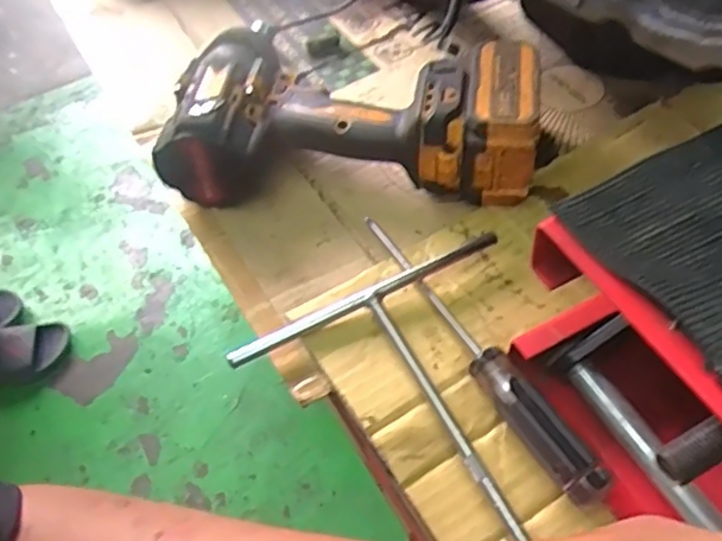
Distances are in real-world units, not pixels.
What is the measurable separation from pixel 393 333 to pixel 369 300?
27 millimetres

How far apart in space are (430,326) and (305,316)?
3.22 inches

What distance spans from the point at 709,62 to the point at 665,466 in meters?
0.183

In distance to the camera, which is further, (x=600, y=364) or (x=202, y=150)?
(x=202, y=150)

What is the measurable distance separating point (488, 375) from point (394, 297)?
3.33 inches

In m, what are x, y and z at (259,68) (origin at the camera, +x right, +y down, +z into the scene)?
(-0.079, -0.157, 0.524)

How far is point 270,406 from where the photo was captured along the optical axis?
120.9cm

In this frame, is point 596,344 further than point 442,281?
No

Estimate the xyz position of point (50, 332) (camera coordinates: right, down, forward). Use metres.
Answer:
(-0.613, 0.123, 1.338)

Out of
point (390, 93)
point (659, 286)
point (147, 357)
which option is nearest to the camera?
point (659, 286)

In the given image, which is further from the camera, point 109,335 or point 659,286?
point 109,335

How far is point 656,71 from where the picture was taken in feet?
1.972

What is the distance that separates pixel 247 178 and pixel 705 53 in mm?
326

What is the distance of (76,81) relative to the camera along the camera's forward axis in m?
2.013

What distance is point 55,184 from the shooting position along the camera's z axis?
164.7 centimetres

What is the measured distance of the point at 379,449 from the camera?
399 millimetres

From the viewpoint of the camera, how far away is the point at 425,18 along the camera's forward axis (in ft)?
2.210

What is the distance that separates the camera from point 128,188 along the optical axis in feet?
5.333

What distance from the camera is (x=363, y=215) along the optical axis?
514mm

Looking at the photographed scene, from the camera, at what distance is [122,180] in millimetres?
1644

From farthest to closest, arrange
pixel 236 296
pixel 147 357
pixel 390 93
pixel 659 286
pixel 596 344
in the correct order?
pixel 147 357, pixel 390 93, pixel 236 296, pixel 596 344, pixel 659 286

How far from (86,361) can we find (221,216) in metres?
0.960

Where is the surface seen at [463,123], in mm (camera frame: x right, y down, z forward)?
(70, -100, 461)
